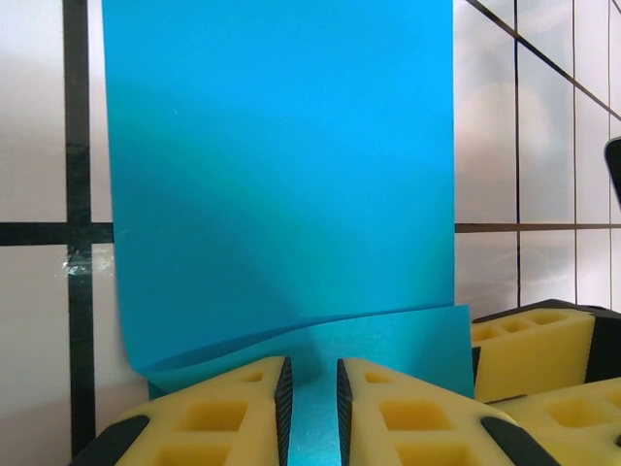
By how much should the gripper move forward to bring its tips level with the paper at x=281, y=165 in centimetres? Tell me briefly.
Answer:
2.8 centimetres ahead.
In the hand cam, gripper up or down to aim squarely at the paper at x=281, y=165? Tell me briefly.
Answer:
In the picture, up.
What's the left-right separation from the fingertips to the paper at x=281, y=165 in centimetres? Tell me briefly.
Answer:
0.8 centimetres left or so.
